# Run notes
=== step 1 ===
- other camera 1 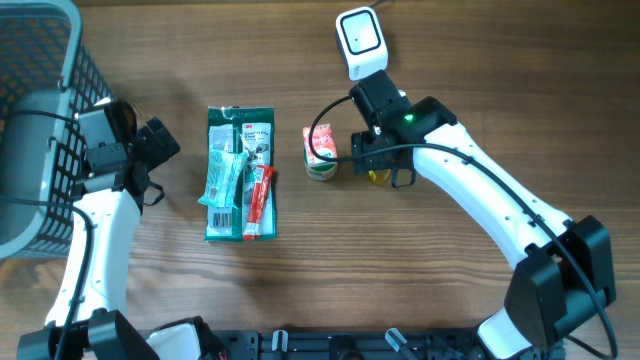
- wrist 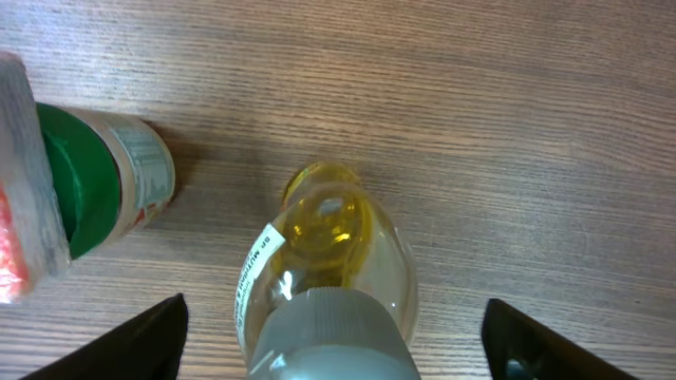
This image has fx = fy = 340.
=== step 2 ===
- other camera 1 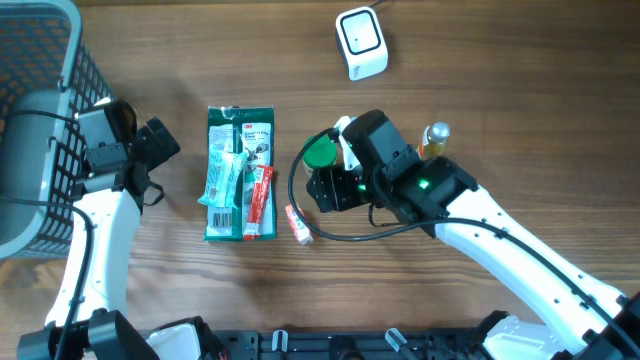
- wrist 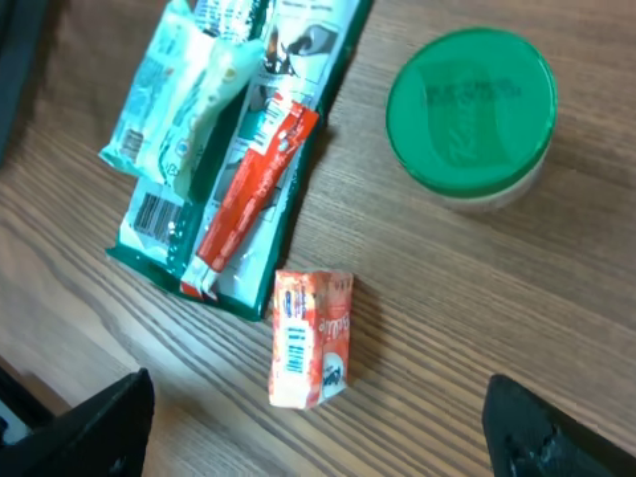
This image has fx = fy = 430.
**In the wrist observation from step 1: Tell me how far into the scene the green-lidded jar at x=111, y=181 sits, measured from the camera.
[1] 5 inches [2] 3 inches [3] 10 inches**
[1]

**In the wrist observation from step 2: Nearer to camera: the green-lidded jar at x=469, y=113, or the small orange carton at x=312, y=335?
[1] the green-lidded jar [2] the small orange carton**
[1]

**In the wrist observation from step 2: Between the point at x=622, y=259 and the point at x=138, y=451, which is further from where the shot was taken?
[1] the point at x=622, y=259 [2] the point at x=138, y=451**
[1]

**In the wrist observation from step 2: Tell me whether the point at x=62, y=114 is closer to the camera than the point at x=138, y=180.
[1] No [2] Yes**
[1]

